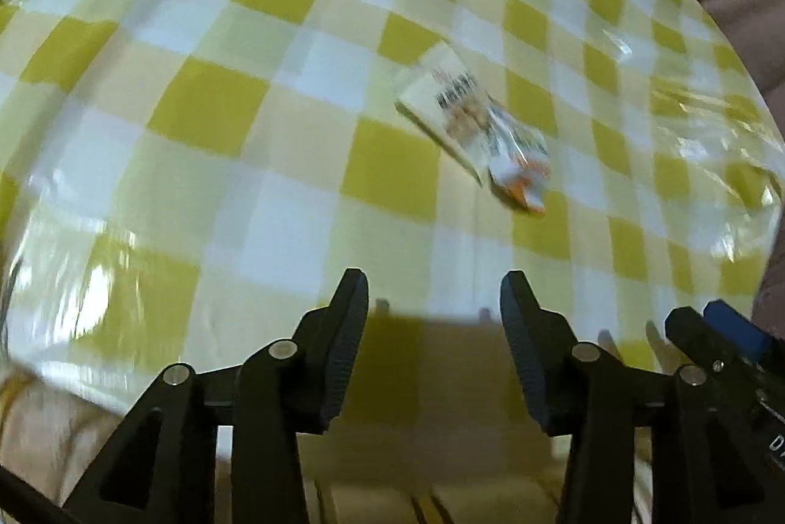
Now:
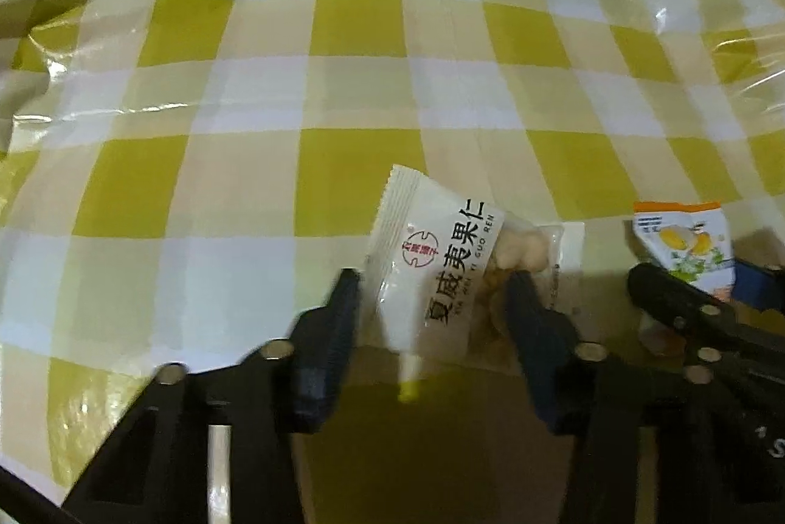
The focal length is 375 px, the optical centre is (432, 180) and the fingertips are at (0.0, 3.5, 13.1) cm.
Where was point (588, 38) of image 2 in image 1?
[565, 42]
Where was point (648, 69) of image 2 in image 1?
[598, 78]
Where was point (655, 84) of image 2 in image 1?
[599, 89]
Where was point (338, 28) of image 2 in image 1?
out of view
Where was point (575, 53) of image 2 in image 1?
[552, 46]
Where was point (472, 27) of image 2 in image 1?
[495, 3]
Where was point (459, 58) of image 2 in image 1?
[480, 17]
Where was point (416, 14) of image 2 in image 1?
out of view
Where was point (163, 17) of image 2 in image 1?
out of view
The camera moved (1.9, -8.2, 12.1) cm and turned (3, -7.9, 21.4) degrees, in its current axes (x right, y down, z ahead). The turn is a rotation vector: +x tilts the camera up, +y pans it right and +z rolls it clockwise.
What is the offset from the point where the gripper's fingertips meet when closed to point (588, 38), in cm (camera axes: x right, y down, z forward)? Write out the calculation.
In image 1: (565, 42)
Lens distortion: too large to triangulate
Depth: about 25.0 cm
Right of the camera: about 11.7 cm
Down from the camera: about -10.7 cm
From the fingertips = (right, down, depth) - fingertips = (11.7, -10.7, 25.0) - (0.0, 3.5, 13.1) = (11.7, -14.2, 11.9) cm
Between the fingers? no
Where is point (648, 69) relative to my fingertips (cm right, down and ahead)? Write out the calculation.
In image 1: (598, 78)
Lens distortion: too large to triangulate
Depth: about 25.1 cm
Right of the camera: about 17.0 cm
Down from the camera: about -8.8 cm
From the fingertips = (right, down, depth) - fingertips = (17.0, -8.8, 25.1) - (0.0, 3.5, 13.1) = (17.0, -12.3, 12.0) cm
Between the fingers? no
